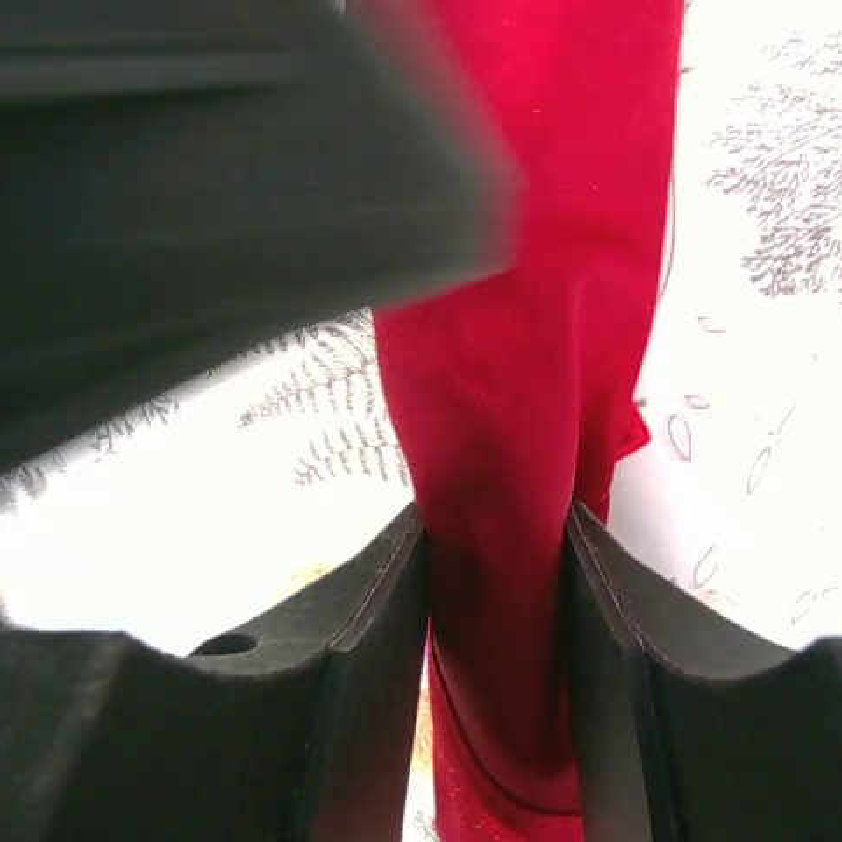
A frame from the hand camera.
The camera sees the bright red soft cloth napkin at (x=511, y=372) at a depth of 117 millimetres.
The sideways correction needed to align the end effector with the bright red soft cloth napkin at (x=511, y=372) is 3 millimetres right.
